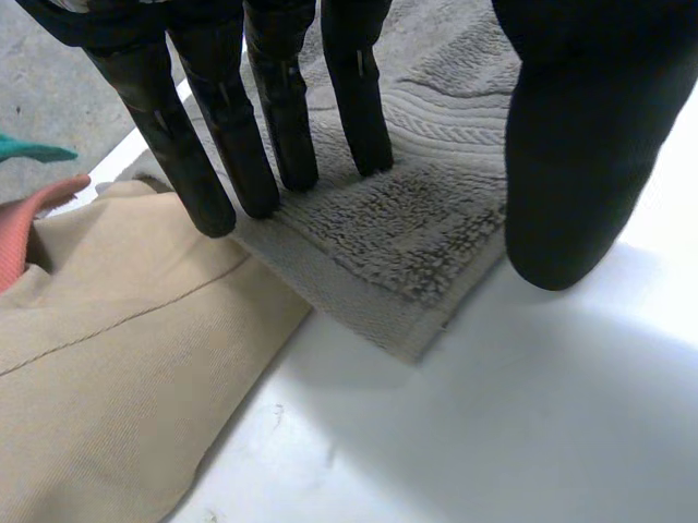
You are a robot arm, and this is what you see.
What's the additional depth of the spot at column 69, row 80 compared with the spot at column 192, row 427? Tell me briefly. Just about 40.6 centimeters.
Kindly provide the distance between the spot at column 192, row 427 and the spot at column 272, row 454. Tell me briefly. ~2.7 centimeters
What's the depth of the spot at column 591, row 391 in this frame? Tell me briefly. Around 9.7 centimeters.
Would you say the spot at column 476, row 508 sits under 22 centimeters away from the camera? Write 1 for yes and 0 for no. 1
